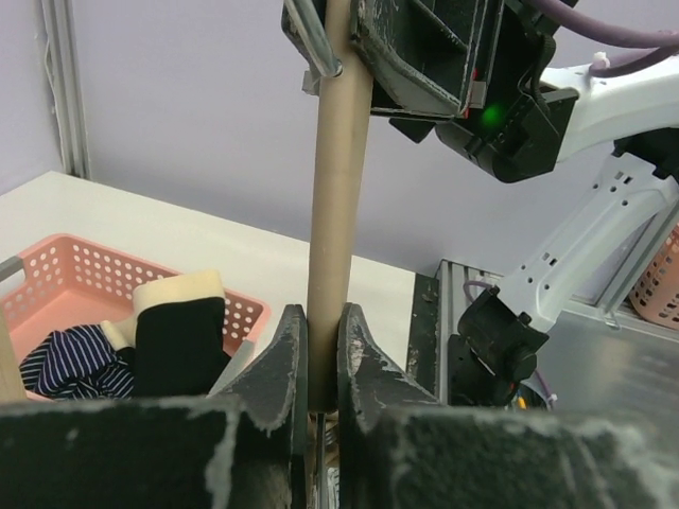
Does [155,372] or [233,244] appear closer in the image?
[155,372]

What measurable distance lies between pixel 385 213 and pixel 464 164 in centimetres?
15.9

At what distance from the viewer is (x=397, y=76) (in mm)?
137

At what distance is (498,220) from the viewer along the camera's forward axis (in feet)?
2.596

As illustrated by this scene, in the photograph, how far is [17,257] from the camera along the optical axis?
514 mm

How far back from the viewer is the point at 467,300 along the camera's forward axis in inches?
29.87

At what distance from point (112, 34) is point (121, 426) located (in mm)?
889

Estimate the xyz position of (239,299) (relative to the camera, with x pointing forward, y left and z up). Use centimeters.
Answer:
(53.5, 11.8, -5.3)

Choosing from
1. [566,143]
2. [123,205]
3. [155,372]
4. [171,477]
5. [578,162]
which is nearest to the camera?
[171,477]

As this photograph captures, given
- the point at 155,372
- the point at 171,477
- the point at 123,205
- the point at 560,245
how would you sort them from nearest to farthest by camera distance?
the point at 171,477
the point at 155,372
the point at 560,245
the point at 123,205

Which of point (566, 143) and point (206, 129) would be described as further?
point (206, 129)

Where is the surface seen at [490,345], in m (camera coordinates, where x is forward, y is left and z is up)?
(0.495, -0.162, -0.098)

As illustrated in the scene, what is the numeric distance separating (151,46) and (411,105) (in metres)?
0.738

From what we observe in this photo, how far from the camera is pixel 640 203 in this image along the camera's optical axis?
43.6 cm

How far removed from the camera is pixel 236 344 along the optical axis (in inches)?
22.10

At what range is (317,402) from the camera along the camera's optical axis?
5.09 inches

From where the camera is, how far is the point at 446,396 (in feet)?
1.879

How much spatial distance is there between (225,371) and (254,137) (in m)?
0.482

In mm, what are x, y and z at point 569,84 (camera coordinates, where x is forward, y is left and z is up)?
(325, -162, 120)

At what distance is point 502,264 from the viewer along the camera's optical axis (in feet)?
2.734

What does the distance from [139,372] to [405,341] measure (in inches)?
14.24

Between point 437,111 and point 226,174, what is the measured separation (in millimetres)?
725

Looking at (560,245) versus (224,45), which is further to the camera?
(224,45)
